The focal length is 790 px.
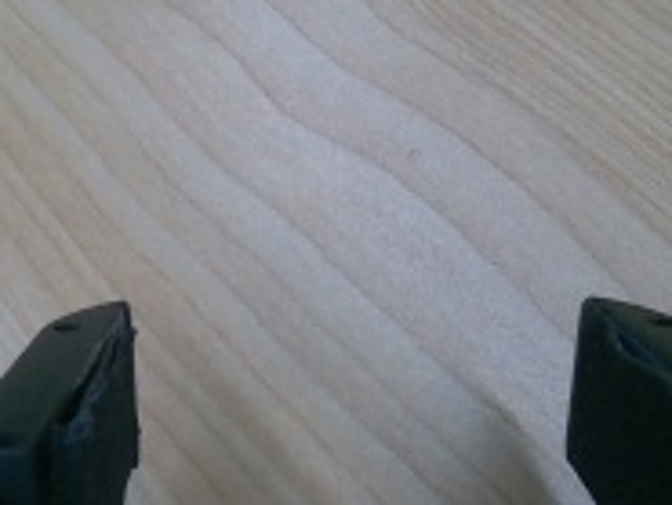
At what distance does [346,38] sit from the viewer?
14.9 centimetres

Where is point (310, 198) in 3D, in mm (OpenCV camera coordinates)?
(-4, -9, 134)

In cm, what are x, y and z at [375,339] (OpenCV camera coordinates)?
(0.6, 1.4, 12.3)

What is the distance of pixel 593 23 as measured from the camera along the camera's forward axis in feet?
0.50

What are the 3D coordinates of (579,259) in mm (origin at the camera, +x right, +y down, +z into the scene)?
(39, 1, 130)

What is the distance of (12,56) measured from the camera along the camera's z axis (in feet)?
0.47

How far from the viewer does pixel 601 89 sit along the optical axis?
14.5cm

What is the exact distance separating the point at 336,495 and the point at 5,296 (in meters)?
0.06

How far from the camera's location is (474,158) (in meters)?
0.14

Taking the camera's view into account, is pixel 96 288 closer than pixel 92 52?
Yes

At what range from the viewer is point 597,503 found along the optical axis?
0.11 m

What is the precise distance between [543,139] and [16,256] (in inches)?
3.59

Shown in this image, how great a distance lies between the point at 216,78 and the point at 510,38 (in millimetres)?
54

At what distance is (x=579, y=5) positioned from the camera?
15.4 centimetres

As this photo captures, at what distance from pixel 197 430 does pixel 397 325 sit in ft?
0.11

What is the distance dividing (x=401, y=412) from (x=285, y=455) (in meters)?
0.02

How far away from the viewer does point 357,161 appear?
137mm

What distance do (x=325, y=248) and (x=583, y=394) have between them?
49 millimetres

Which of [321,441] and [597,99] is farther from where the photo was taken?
[597,99]

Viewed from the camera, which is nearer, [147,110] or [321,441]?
[321,441]

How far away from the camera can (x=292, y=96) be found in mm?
142
